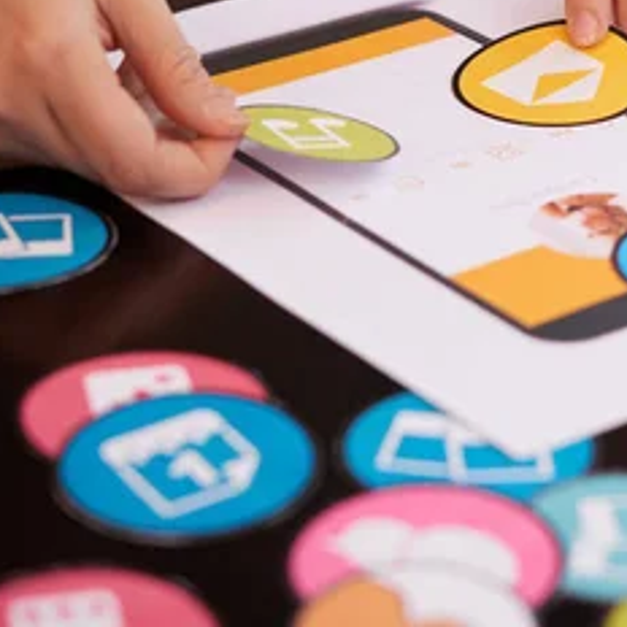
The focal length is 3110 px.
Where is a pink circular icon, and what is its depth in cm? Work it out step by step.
Position in the image: (428, 541)
Opposite edges: (293, 544), (555, 541)
Apparent span = √((555 − 293)² + (544 − 541)²) = 262 px
True span ≈ 7.0 cm
Depth = focal length × true span / apparent span = 3110 × 7.0 / 262 = 83.1 cm
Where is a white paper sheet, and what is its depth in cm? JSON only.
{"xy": [493, 347], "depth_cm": 90.4}
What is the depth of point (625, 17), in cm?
111.4
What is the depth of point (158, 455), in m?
0.854
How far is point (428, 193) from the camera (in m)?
0.990
